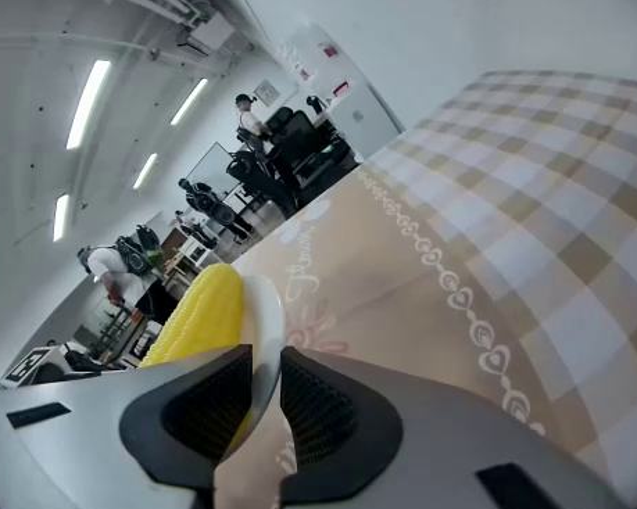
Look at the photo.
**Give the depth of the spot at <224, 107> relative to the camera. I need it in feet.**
approx. 12.4 ft

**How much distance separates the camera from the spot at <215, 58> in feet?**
approx. 9.1 ft

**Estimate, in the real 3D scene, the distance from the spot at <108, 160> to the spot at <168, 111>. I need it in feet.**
approx. 5.6 ft

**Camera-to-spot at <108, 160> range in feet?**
approx. 8.4 ft

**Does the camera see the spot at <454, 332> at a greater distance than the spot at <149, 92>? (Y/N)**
N

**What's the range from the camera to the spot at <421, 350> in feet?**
approx. 0.5 ft

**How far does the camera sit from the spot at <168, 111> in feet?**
approx. 10.4 ft

